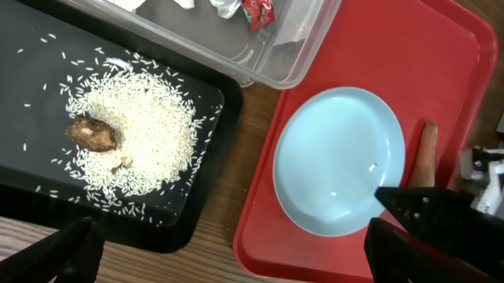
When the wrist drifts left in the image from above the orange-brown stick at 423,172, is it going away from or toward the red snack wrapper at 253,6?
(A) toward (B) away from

A

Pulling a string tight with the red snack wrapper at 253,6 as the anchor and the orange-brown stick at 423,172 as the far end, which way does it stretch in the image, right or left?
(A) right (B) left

A

